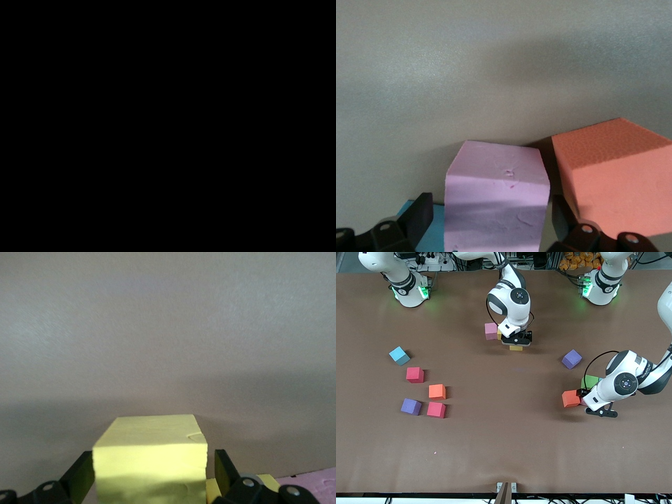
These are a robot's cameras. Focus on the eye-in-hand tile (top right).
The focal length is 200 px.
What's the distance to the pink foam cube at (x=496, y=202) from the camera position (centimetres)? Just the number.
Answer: 12.5
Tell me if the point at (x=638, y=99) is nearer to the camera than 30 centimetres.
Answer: yes
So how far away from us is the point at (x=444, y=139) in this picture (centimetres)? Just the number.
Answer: 17.7
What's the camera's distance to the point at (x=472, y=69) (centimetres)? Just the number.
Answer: 16.0
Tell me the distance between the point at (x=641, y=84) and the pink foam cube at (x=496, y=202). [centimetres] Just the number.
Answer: 14.4
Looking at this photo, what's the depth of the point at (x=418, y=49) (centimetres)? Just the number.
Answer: 15.6
